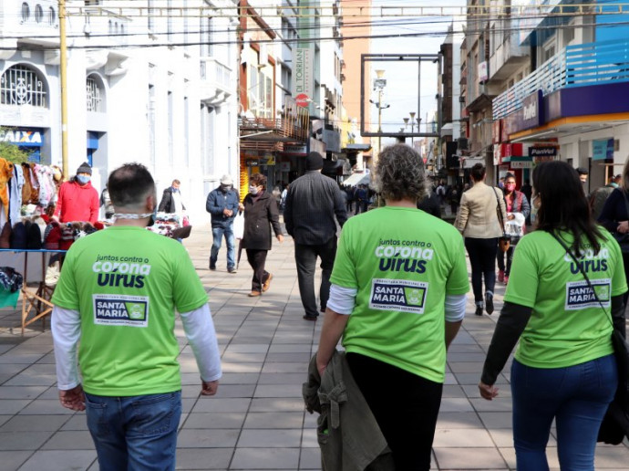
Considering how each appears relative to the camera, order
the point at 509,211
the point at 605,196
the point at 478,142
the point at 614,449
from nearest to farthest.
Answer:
the point at 614,449, the point at 605,196, the point at 509,211, the point at 478,142

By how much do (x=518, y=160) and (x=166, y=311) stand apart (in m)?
32.7

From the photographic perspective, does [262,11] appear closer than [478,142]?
Yes

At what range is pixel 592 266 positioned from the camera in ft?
11.6

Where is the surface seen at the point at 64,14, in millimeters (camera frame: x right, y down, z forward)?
(-5371, -4745, 18531)

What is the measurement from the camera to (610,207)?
7.77 m

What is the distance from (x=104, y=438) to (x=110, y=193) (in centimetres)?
93

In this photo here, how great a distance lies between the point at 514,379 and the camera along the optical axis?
3.61m

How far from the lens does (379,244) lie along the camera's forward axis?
3.42 meters

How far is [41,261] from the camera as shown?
9359 millimetres

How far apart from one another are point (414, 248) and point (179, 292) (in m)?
0.94

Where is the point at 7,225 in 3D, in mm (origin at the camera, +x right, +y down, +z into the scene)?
(-3137, -107, 8828)

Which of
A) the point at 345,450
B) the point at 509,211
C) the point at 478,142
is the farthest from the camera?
the point at 478,142

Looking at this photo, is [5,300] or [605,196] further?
[605,196]

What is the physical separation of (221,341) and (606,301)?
5470 millimetres

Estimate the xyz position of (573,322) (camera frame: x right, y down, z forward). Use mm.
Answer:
(1056, 354, 3514)

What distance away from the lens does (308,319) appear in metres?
9.83

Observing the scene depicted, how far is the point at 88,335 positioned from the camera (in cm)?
331

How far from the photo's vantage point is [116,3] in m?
23.4

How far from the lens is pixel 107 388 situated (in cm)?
321

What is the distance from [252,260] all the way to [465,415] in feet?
21.5

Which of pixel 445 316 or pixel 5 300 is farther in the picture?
pixel 5 300

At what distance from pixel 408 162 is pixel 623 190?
4.51 meters
